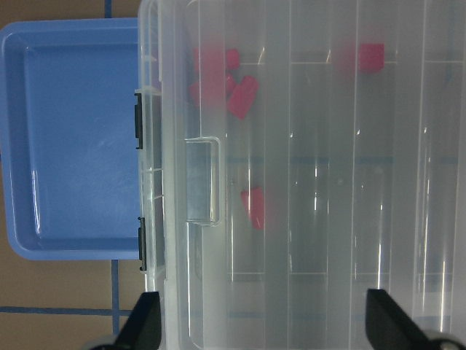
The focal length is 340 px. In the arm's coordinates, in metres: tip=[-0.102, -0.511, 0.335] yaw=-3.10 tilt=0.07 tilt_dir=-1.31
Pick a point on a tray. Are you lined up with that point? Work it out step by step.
Tray: pixel (73, 146)
Going straight down, the gripper lands at: (248, 204)
Offset right in the image ≈ -0.253 m
Offset up in the image ≈ 0.092 m
Image right, in the arm's axes = (cos(yaw), sin(yaw)) = (cos(-3.10), sin(-3.10)) = (-0.999, -0.042)
Image up, in the arm's axes = (-sin(yaw), cos(yaw)) = (0.042, -0.999)
Move = offset right × image right + offset up × image up = -0.253 × (-0.999, -0.042) + 0.092 × (0.042, -0.999) = (0.257, -0.081) m
New position = tip + move = (-0.102, -0.511) + (0.257, -0.081) = (0.155, -0.592) m
Distance to move = √(0.257² + (-0.081)²) = 0.269 m
Lined up (within 0.02 m)? 0.269 ≥ 0.02, so no
